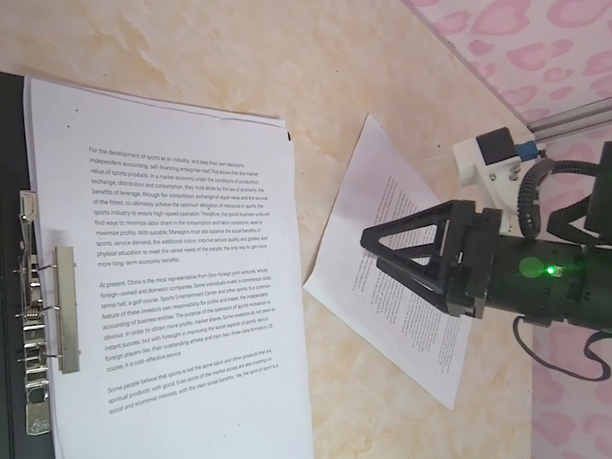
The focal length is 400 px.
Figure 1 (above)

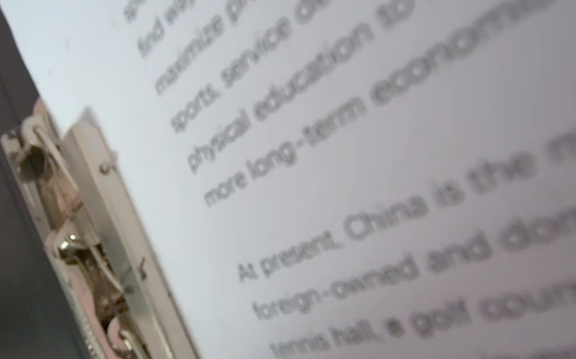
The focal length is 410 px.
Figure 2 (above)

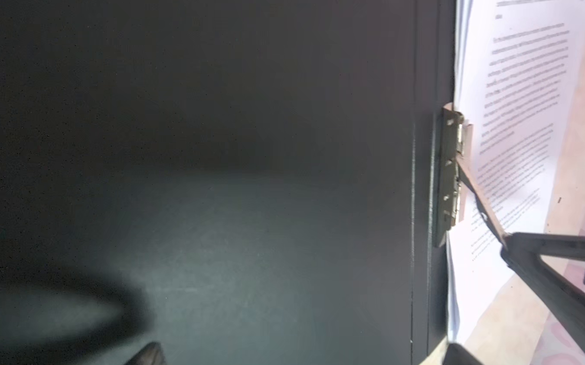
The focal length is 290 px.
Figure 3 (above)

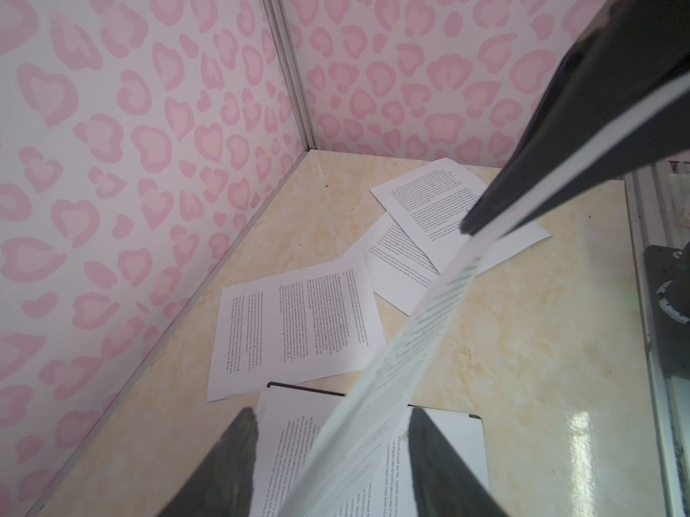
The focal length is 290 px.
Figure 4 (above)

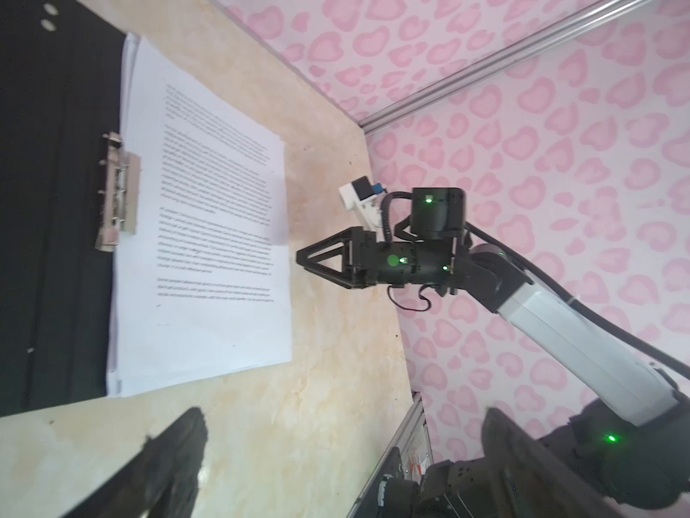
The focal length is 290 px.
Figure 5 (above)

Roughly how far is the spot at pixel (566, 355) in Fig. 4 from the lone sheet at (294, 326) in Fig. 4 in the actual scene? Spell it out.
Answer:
forty centimetres
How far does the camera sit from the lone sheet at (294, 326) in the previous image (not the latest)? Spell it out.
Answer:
fifty centimetres
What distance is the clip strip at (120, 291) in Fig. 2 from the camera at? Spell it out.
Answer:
eight centimetres
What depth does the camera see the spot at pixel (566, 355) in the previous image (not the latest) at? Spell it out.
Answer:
forty-one centimetres
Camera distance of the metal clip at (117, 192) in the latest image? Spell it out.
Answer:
twenty-four centimetres
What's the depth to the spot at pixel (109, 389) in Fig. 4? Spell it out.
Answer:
forty-nine centimetres
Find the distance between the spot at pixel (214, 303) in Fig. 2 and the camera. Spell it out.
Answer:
seven centimetres
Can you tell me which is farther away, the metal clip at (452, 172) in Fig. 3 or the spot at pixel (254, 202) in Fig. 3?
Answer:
the metal clip at (452, 172) in Fig. 3
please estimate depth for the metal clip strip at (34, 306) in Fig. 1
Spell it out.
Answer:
twenty-two centimetres
